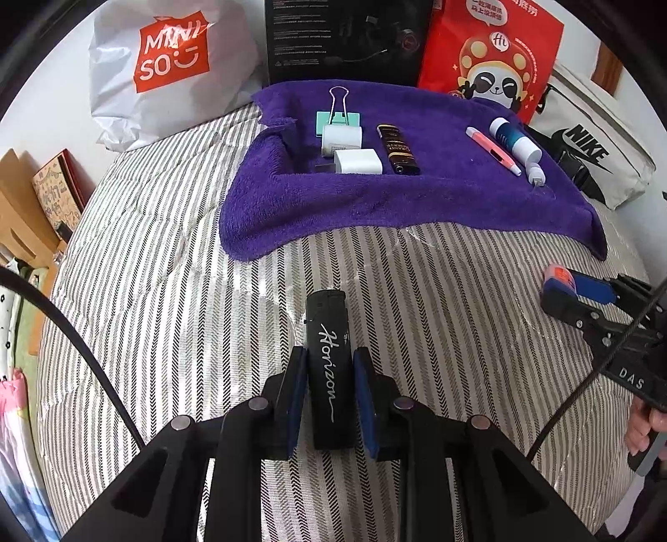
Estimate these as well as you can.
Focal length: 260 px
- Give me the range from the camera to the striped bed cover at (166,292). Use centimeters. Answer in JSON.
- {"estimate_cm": 13.9}
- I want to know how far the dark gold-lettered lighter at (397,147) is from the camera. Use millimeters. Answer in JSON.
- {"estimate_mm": 191}
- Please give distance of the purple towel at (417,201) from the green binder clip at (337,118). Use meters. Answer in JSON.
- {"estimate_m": 0.128}
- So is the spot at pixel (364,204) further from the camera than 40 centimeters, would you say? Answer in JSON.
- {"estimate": false}
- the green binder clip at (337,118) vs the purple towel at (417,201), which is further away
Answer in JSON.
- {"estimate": "green binder clip"}
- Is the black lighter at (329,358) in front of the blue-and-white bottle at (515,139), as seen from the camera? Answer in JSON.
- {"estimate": true}
